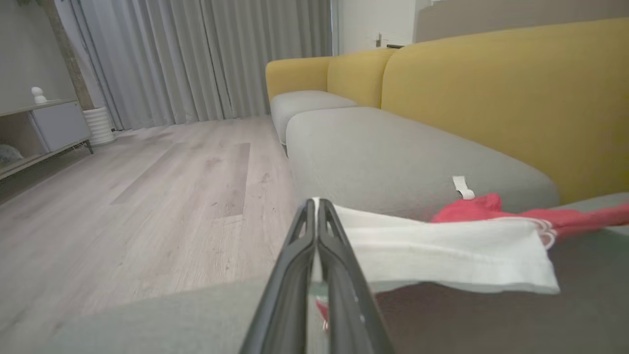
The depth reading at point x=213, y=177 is 147.2 cm.
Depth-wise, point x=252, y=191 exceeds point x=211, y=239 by 33.3 cm.
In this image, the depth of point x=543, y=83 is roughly 59.1 cm.
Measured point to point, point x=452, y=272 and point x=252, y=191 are 122.2 cm apart.
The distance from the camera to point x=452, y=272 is 11.4 cm.
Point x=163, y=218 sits 109.0 cm from the camera.
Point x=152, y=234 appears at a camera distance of 98.5 cm.
